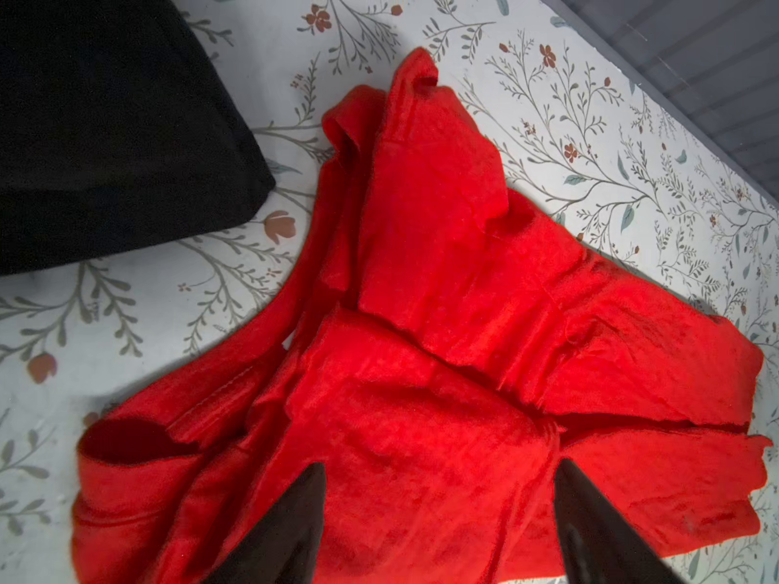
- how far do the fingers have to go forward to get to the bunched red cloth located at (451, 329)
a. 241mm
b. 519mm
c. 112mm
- c.
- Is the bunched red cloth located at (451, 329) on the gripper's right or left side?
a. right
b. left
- a.
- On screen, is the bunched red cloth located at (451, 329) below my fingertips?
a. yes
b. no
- b.
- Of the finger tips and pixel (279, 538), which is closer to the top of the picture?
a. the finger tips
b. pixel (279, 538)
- a.
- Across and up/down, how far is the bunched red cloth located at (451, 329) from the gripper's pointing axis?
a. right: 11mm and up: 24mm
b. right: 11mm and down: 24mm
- b.
